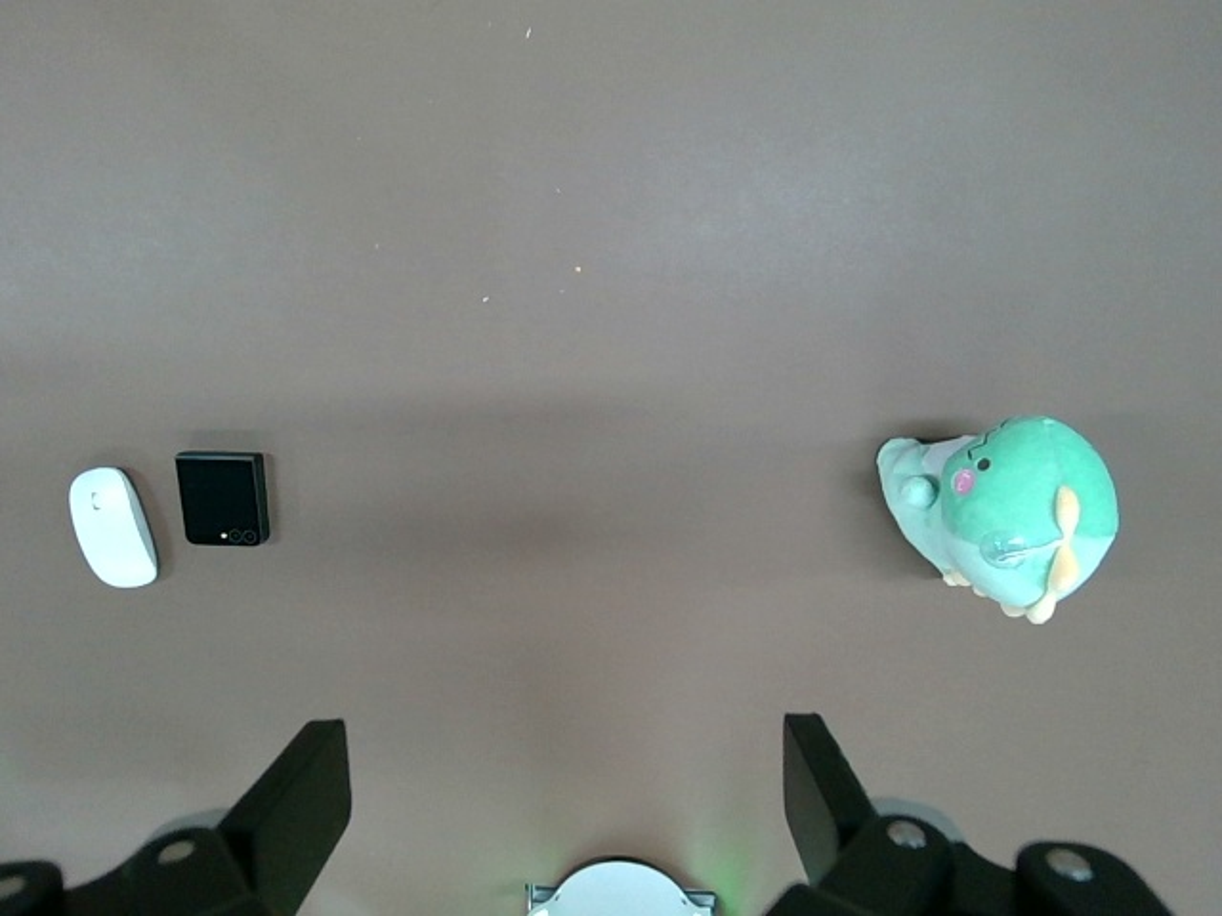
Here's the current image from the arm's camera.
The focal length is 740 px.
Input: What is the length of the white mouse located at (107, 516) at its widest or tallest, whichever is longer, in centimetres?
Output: 11.0 centimetres
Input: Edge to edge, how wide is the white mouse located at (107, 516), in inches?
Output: 2.5 inches
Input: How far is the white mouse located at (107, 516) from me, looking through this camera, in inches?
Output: 25.5 inches
